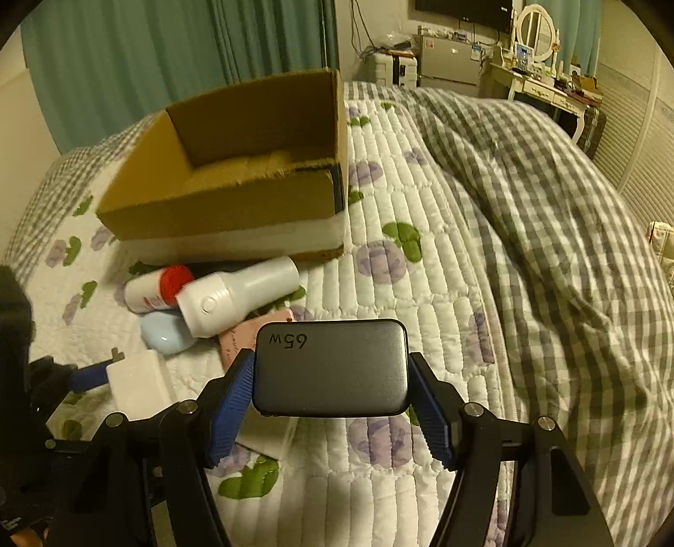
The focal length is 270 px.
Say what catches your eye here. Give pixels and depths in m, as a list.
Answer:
- grey checked blanket (551, 208): 0.183 m

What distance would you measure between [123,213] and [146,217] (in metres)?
0.023

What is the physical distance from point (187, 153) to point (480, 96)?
2087mm

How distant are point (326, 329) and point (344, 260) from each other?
14.2 cm

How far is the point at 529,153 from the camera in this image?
0.211 meters

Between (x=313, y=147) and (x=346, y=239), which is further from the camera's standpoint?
(x=313, y=147)

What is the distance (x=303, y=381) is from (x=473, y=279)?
160 millimetres

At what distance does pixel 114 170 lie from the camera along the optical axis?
0.334 m

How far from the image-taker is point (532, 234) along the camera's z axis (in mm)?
182

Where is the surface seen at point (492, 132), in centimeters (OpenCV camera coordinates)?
(18.6, -17.0, 25.2)

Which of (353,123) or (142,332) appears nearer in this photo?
(142,332)

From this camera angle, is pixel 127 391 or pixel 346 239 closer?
pixel 127 391

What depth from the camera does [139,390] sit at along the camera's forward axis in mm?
136

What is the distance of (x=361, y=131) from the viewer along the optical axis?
0.341 meters

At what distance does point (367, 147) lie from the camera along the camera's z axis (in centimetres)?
31.7

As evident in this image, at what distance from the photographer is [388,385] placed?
0.312ft

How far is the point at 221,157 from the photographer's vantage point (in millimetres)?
327

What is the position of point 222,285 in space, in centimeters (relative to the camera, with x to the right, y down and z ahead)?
(-8.1, 0.8, 18.0)
